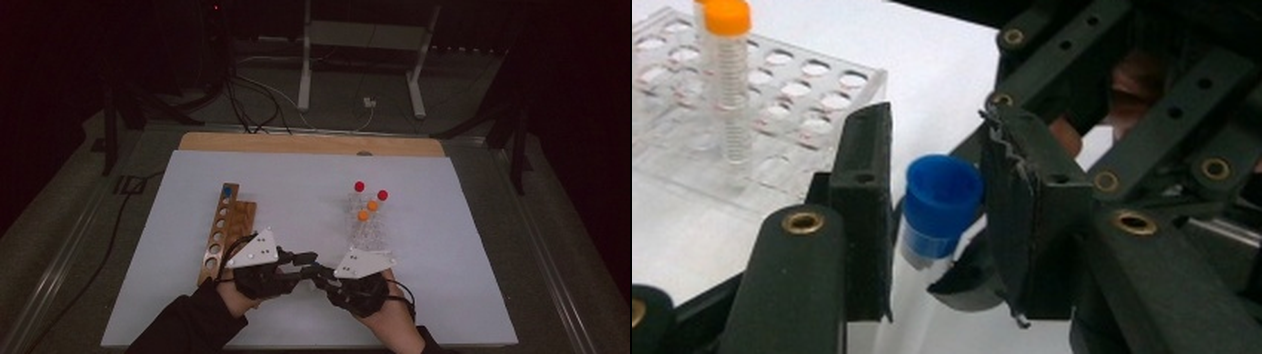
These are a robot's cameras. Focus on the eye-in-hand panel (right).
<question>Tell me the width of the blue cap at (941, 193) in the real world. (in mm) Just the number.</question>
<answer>17</answer>
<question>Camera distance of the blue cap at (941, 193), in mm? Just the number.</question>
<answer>108</answer>
